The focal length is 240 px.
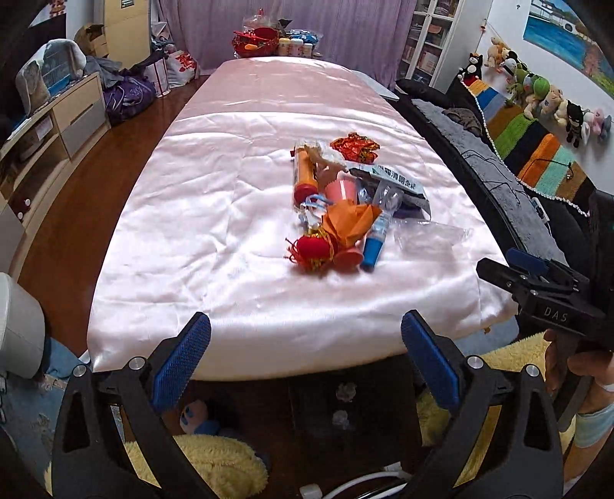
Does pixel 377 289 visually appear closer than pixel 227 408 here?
Yes

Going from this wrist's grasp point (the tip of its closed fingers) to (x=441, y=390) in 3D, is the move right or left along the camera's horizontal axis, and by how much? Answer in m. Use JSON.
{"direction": "right", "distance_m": 0.047}

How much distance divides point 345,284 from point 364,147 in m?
0.202

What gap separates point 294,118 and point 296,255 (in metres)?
0.307

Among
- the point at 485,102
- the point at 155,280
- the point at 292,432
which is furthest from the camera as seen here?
the point at 485,102

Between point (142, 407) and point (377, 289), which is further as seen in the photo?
point (377, 289)

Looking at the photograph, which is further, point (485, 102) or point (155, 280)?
point (485, 102)

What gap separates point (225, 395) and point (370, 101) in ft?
2.714

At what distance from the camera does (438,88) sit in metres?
1.440

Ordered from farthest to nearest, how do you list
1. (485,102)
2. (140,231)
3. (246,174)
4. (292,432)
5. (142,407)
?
(485,102), (292,432), (246,174), (140,231), (142,407)

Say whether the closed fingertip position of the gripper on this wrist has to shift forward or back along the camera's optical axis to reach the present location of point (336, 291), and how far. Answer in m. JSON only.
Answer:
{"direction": "forward", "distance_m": 0.078}

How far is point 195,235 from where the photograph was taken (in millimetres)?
222

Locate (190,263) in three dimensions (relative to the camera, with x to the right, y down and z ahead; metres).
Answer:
(-0.109, 0.015, 0.203)

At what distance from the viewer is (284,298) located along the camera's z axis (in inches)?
7.75

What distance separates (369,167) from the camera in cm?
25.9

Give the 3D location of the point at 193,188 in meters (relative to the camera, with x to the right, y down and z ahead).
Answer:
(-0.139, -0.072, 0.259)

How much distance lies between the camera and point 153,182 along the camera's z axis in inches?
10.13

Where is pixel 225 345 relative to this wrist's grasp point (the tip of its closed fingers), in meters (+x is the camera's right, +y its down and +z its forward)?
(-0.064, 0.042, 0.036)

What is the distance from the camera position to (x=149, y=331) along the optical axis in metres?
0.155

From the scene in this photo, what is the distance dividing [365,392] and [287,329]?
1.420 ft

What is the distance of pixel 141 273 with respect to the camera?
0.187 meters

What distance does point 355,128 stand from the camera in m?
0.402

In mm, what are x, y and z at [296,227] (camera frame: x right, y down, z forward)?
(-11, -20, 245)

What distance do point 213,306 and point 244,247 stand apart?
0.214 ft

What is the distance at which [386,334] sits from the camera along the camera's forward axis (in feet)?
0.633

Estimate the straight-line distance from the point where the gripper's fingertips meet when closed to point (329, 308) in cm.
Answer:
7.1

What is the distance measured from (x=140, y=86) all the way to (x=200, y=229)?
6.041 feet
